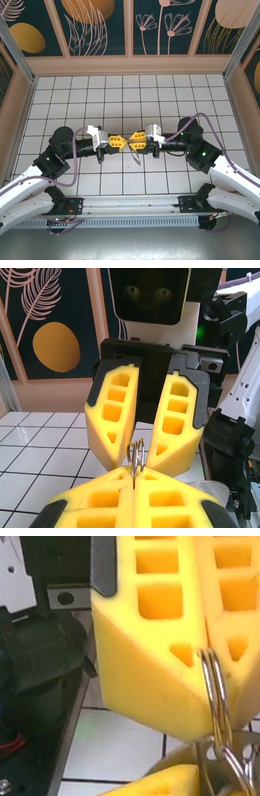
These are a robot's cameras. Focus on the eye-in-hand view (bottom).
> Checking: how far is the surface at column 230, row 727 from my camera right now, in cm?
9.2 cm.
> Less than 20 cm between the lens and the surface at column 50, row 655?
No.
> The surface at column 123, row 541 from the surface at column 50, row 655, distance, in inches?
13.0 in.
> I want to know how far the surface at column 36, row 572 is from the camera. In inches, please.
6.3 in.
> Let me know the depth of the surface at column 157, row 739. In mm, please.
515 mm.
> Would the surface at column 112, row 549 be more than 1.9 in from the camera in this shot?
Yes.
